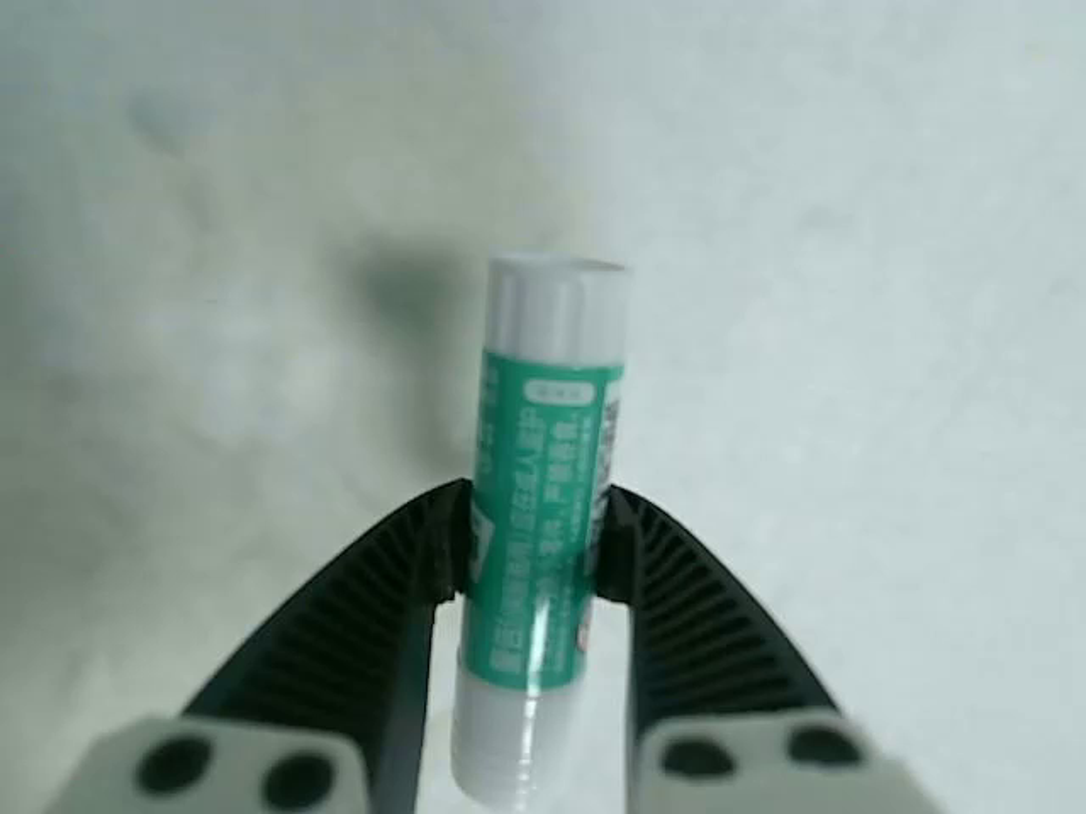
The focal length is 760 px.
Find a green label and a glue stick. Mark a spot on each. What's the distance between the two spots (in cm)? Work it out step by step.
Green label: pixel (548, 416), depth ≈ 11.8 cm
Glue stick: pixel (555, 309), depth ≈ 11.4 cm
Difference across the image ≈ 1.6 cm
Depth difference = 11.8 − 11.4 = 0.4 cm
Distance = √(difference across the image² + depth difference²) = √(1.6² + 0.4²) = 1.6 cm
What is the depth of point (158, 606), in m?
0.179
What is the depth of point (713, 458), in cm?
17.1
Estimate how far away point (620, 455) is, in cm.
17.1
